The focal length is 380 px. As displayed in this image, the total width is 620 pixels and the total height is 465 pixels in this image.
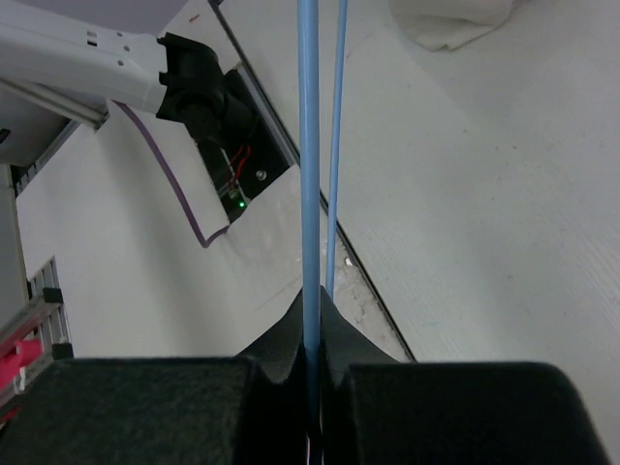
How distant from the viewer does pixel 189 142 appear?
58.2 centimetres

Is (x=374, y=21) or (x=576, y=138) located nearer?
(x=576, y=138)

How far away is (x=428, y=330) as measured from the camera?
0.368 metres

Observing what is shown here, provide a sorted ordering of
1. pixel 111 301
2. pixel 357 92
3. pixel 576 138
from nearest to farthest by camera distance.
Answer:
pixel 576 138 < pixel 357 92 < pixel 111 301

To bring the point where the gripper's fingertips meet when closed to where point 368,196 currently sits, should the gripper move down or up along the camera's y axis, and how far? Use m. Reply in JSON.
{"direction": "up", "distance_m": 0.065}

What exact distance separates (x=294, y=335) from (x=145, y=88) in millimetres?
364

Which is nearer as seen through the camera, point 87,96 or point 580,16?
point 580,16

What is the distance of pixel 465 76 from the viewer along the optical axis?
1.290 ft

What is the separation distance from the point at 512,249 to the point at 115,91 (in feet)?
1.333

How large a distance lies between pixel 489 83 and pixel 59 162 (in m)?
0.790

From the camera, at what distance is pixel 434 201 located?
0.387 meters

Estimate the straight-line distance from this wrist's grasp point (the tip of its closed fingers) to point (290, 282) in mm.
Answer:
302

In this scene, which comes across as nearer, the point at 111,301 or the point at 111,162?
the point at 111,301

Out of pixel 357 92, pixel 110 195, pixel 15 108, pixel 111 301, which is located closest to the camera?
pixel 357 92

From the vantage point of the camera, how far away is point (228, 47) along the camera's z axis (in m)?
0.568

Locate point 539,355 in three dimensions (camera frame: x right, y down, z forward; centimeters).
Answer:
(18.8, 9.9, 32.1)

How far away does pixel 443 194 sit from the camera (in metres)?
0.384

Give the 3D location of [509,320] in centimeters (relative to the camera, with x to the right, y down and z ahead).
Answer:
(17.0, 7.3, 33.6)

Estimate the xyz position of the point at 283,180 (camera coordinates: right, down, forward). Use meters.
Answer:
(-0.043, -0.072, 0.476)

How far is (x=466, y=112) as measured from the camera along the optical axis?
1.267 ft

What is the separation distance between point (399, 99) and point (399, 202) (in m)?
0.120

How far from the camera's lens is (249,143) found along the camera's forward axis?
50.3 centimetres

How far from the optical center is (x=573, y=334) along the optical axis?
312 millimetres

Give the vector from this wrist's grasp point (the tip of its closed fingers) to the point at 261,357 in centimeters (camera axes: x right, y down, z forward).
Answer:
(-1.0, 0.7, -7.0)

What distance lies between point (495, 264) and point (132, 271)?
0.516m

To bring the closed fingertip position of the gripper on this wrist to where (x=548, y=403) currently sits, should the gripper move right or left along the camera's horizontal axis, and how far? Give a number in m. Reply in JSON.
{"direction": "right", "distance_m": 0.021}

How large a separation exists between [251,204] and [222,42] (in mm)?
274
